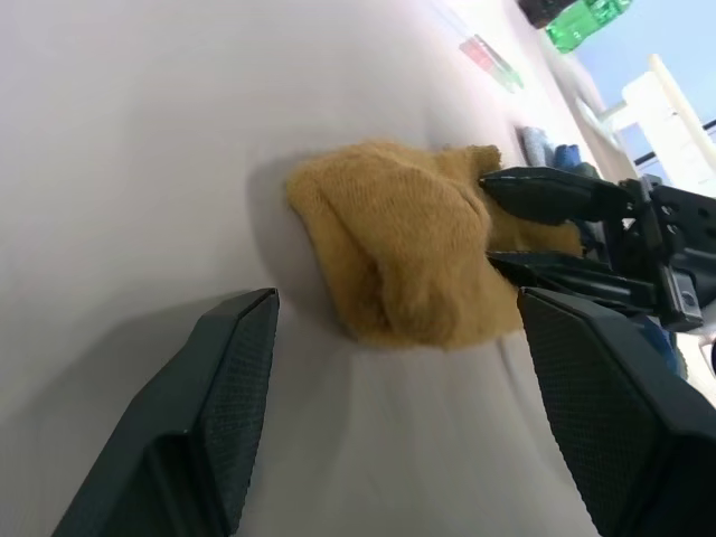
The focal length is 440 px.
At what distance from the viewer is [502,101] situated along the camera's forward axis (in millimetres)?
355

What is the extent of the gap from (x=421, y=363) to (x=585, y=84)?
32.23 inches

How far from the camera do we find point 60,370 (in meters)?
0.074

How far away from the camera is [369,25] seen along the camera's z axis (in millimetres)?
232

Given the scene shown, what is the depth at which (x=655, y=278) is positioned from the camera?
0.616 ft

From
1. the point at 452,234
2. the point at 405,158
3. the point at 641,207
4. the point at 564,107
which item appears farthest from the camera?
the point at 564,107

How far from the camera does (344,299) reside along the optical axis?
4.72 inches

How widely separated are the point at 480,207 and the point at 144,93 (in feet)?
0.314

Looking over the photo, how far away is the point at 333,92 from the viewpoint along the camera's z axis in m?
0.176

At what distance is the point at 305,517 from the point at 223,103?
112 millimetres

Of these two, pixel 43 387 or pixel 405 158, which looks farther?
pixel 405 158

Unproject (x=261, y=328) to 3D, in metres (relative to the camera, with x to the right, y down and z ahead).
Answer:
(-0.022, 0.012, 0.093)

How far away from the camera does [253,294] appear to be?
0.323 ft

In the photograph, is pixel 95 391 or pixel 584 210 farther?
pixel 584 210

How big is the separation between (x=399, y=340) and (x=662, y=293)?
0.129 m

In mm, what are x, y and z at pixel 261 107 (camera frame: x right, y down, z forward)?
(-33, -53, 139)

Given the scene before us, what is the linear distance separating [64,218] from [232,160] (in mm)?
47

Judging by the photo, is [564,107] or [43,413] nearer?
[43,413]

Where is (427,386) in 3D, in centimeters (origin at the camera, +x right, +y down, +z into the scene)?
(2.0, 3.5, 13.6)

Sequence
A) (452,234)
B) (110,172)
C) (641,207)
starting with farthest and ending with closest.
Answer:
(641,207) → (452,234) → (110,172)

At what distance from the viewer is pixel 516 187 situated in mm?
207

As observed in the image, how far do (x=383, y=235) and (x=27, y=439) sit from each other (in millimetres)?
83

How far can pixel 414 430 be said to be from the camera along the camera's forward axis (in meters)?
0.125
